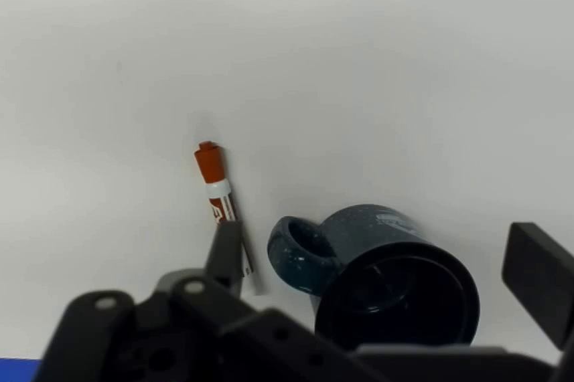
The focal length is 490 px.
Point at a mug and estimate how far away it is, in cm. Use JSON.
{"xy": [392, 288], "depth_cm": 34.0}
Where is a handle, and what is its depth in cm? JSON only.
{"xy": [305, 263], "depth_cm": 29.7}
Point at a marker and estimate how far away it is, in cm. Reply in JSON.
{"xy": [207, 154], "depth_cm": 32.9}
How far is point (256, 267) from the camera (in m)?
0.372
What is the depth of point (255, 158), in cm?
34.7
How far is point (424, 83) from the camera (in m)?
0.341
